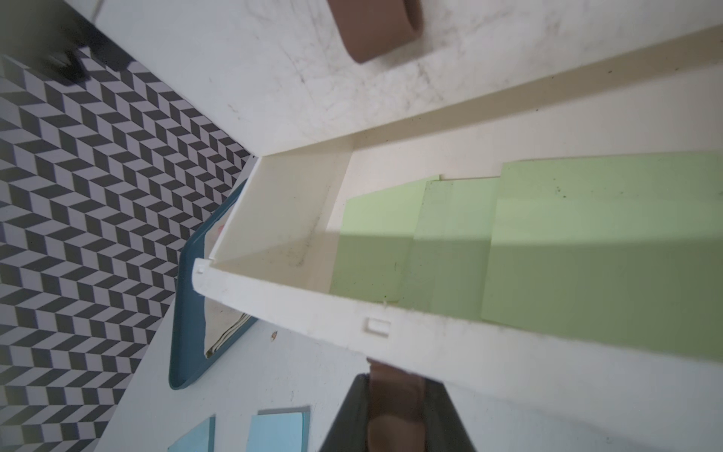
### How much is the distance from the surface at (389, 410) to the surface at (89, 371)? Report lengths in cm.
Roughly 63.2 cm

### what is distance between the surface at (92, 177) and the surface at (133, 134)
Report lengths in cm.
Roughly 9.6 cm

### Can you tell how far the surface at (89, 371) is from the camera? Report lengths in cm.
Roughly 42.6 cm

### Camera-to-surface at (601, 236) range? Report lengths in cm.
Roughly 10.0 cm

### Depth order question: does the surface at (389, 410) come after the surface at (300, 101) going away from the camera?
Nope

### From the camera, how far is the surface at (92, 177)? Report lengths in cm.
Roughly 41.9 cm

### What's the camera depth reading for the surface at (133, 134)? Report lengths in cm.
Roughly 45.8 cm

